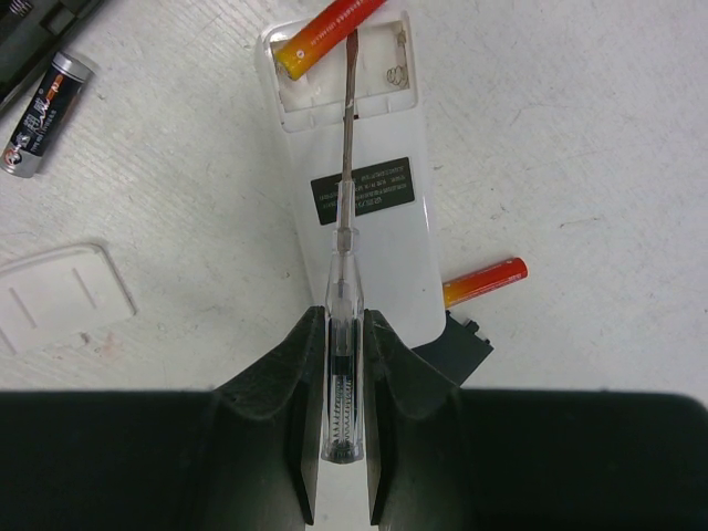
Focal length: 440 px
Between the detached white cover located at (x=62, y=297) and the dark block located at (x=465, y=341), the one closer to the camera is the detached white cover.
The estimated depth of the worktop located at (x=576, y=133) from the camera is 19 centimetres.
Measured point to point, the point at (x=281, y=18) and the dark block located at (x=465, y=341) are 16 centimetres apart.
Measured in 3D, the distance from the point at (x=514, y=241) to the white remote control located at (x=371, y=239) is 8 centimetres.
